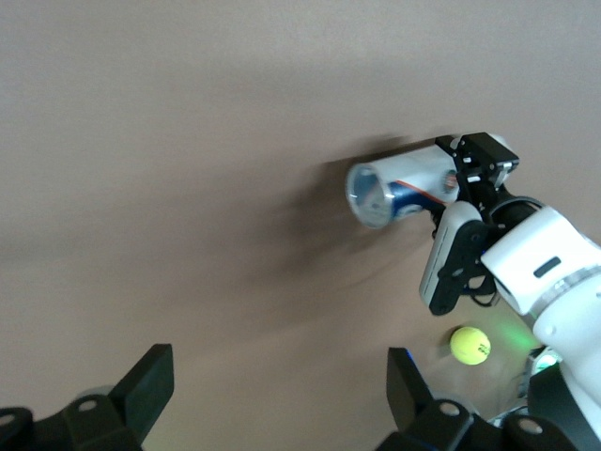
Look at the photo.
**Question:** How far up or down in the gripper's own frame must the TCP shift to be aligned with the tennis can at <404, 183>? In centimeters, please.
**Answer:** 9.1 centimeters up.

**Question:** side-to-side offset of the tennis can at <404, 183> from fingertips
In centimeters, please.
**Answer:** 11.6 centimeters to the right.

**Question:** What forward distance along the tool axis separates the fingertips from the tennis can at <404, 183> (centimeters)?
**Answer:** Around 22.7 centimeters.

